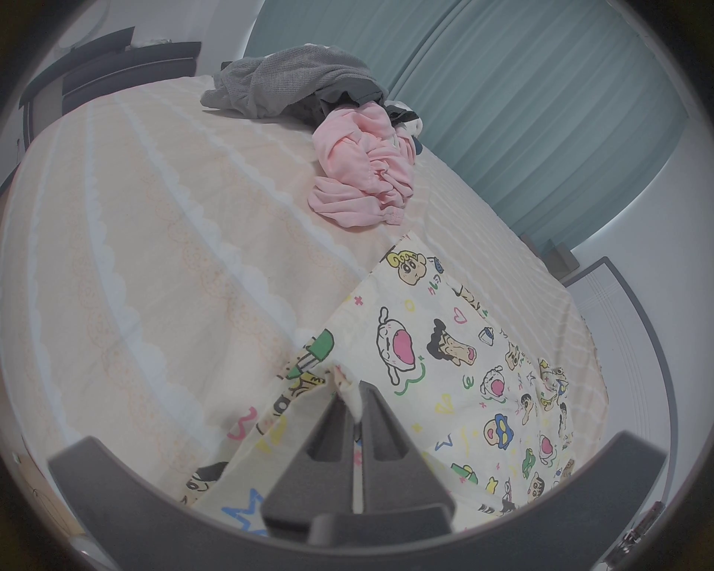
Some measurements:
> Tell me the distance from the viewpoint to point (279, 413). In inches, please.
Roughly 3.3 inches.
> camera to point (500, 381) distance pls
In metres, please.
I'd estimate 0.178 metres.
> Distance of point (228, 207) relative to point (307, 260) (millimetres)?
Around 83 millimetres, point to point.
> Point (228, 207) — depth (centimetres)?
13.7 centimetres.
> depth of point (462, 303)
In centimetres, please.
Point (462, 303) sits about 21.1 centimetres away.
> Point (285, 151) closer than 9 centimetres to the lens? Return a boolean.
False
